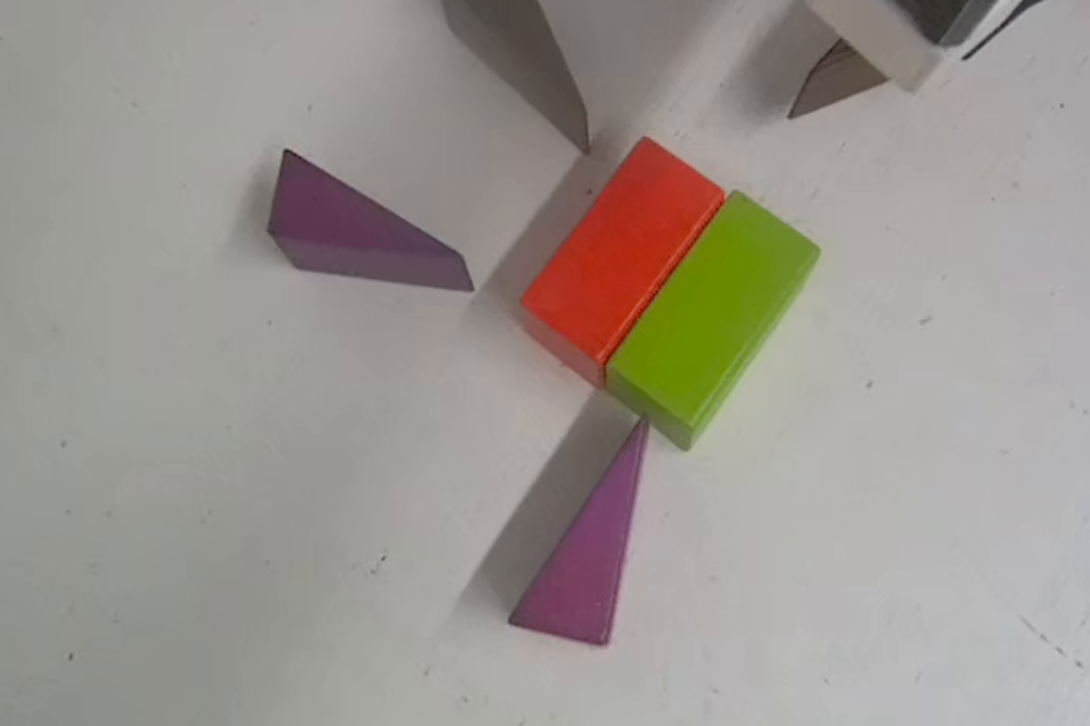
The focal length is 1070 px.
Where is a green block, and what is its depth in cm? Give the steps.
Position in the image: (726, 294)
Edges: (643, 414), (777, 219)
Apparent span = √((777 − 643)² + (414 − 219)²) = 237 px
Real span ≈ 6.3 cm
Distance from the camera = focal length × real span ÷ apparent span = 1070 × 6.3 ÷ 237 = 28.4 cm
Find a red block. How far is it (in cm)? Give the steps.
Position in the image: (653, 207)
Edges: (554, 352), (682, 162)
Apparent span = √((682 − 554)² + (352 − 162)²) = 229 px
Real span ≈ 6.3 cm
Distance from the camera = focal length × real span ÷ apparent span = 1070 × 6.3 ÷ 229 = 29.4 cm
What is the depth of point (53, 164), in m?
0.355
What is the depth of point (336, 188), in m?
0.313
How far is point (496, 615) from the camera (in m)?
0.304
